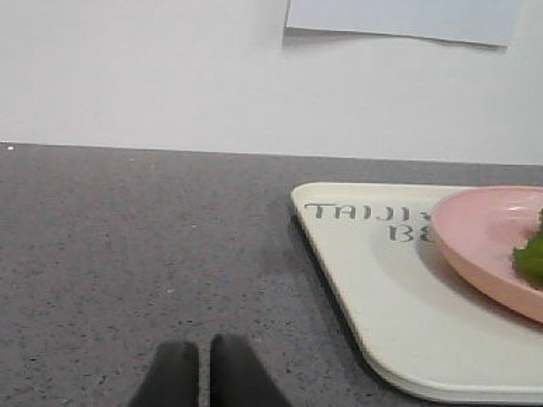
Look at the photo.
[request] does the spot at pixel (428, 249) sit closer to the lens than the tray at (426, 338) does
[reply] No.
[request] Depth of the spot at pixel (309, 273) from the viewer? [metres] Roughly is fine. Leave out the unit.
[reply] 0.44
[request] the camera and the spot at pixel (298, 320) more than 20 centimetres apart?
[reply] Yes.
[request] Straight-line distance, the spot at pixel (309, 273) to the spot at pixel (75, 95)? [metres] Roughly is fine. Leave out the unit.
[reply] 0.32
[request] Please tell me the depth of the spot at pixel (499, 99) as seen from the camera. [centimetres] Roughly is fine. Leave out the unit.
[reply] 70
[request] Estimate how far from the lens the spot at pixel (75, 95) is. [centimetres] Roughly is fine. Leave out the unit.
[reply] 64
